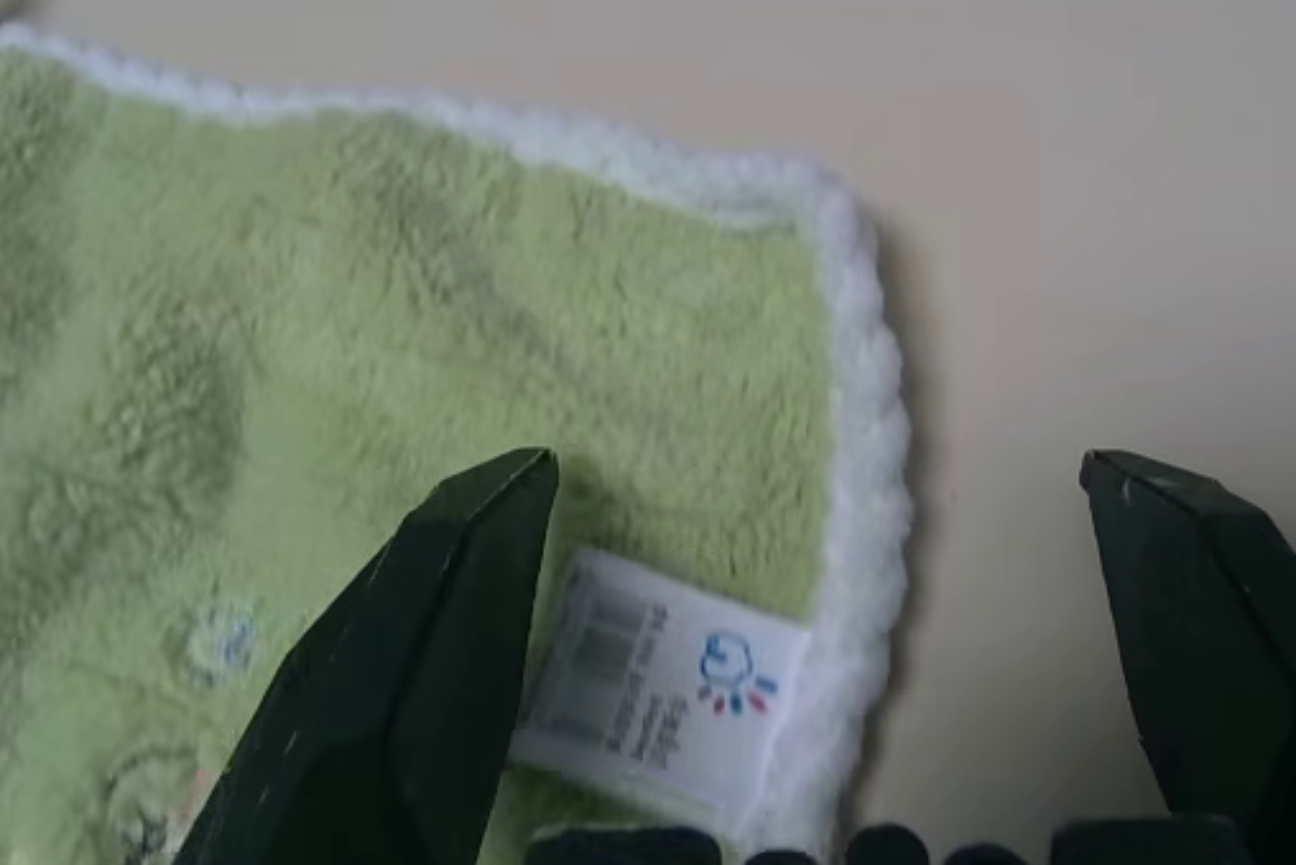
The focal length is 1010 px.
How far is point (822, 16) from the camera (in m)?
0.177
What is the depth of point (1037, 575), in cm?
13.6
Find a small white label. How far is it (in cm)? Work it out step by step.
Location: (662, 685)
Opposite edges: (550, 653), (777, 737)
Size in pixels = √((777 − 550)² + (737 − 653)²) = 242 px
Physical size ≈ 3.2 cm
Depth = focal length × physical size ÷ size in pixels = 1010 × 3.2 ÷ 242 = 13.4 cm
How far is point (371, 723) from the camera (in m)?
0.077
